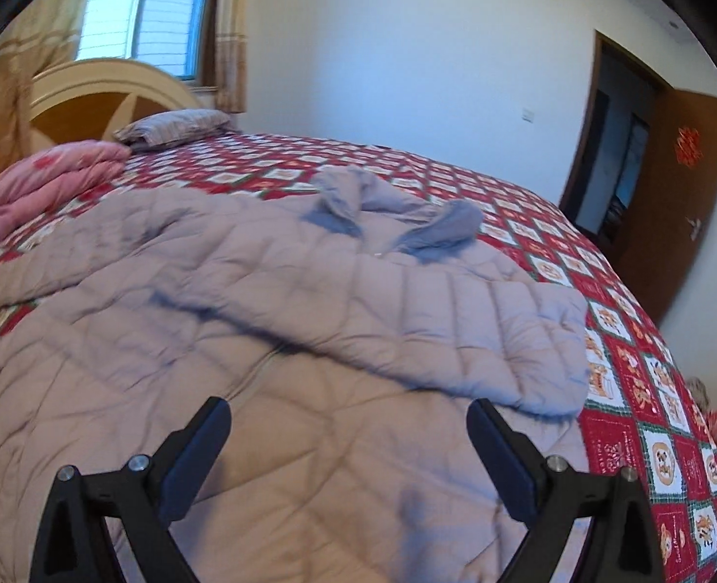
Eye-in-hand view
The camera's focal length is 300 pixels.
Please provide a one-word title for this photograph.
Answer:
Bedroom
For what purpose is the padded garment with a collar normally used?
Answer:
Keeping the wearer warm
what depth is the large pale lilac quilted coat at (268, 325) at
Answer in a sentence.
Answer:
From where the picture was taken, the large pale lilac quilted coat at (268, 325) is about 19.7 cm away.
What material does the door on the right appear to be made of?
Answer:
The door appears to be made of brown wood.
